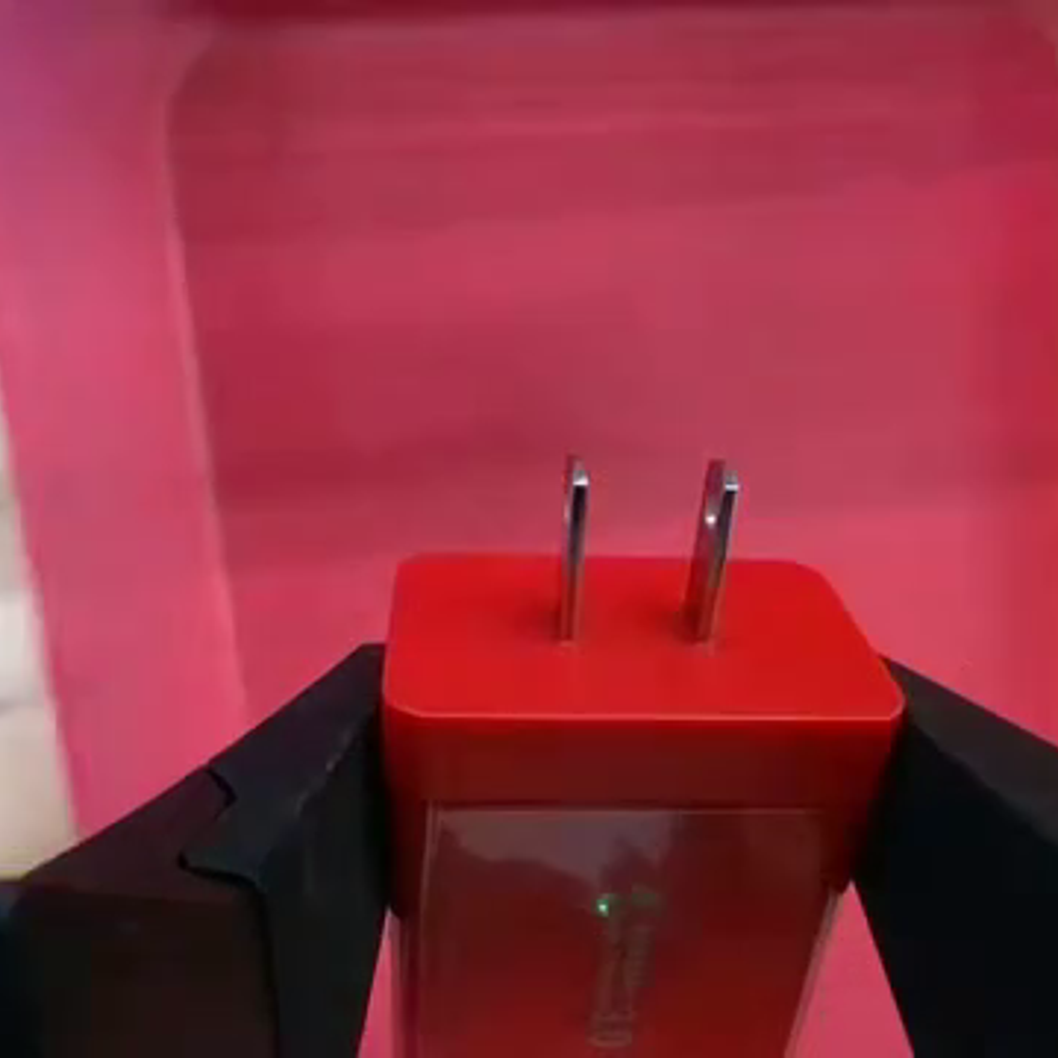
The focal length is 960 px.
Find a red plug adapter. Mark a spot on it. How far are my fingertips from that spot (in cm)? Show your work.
Where the fingertips would meet: at (608, 703), depth ≈ 11.0 cm
Red plug adapter: at (642, 718), depth ≈ 7.7 cm
Forward = object depth − fingertip depth = 7.7 − 11.0 = -3.3 cm
Right of the fingertips ≈ 0.0 cm
Down from the fingertips ≈ -0.4 cm
Straight-line distance = √(forward² + right² + down²) = √((-3.3)² + 0.0² + (-0.4)²) = 3.3 cm
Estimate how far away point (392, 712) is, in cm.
7.7
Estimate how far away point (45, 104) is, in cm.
15.6
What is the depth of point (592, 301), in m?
0.173
